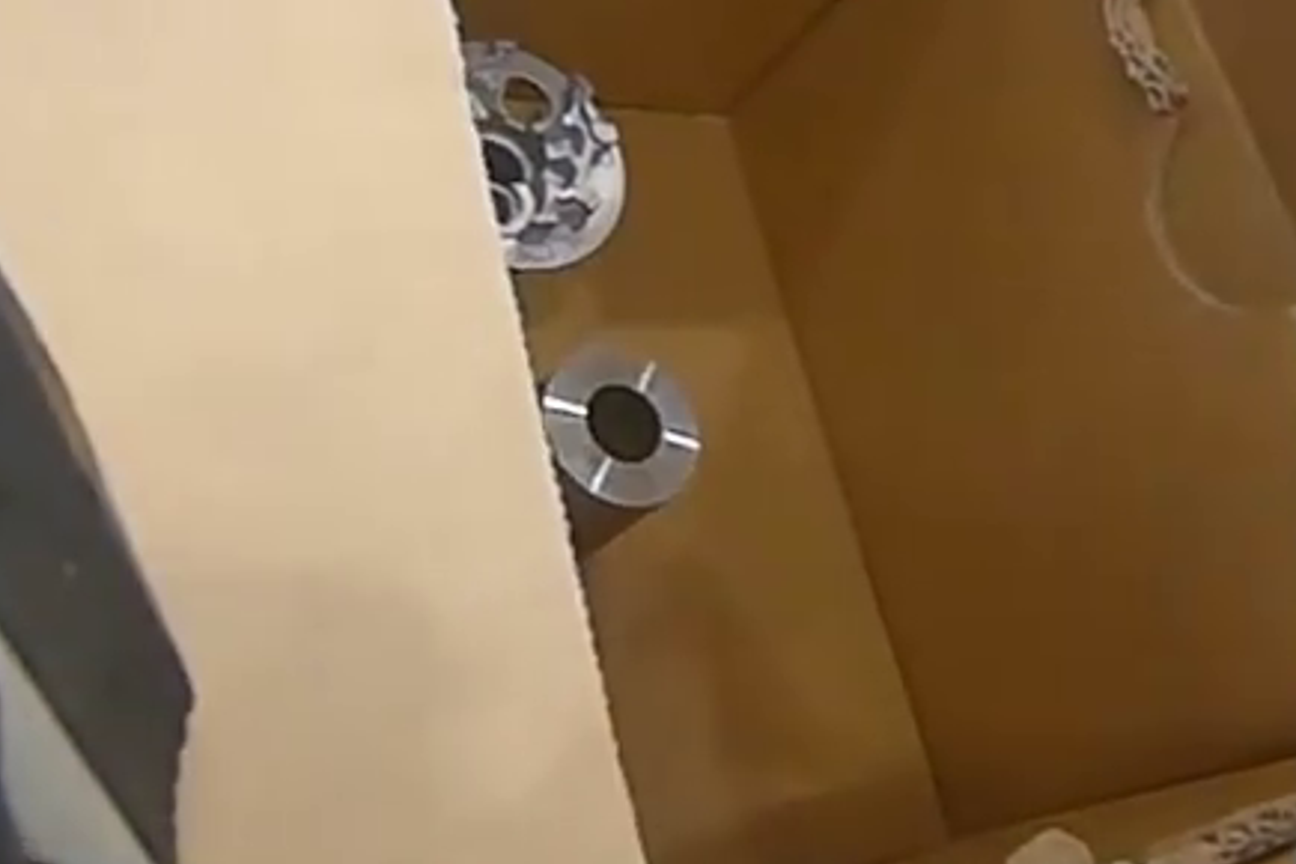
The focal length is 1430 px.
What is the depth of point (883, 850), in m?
0.358
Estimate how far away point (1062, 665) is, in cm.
34.5
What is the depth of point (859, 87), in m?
0.409
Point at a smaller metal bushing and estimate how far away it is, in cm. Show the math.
Position in the image: (621, 424)
Edge pixels: (598, 346), (644, 515)
Apparent size = √((644 - 598)² + (515 - 346)²) = 175 px
Physical size ≈ 4.2 cm
Distance from the camera = focal length × physical size / apparent size = 1430 × 4.2 / 175 = 34.3 cm
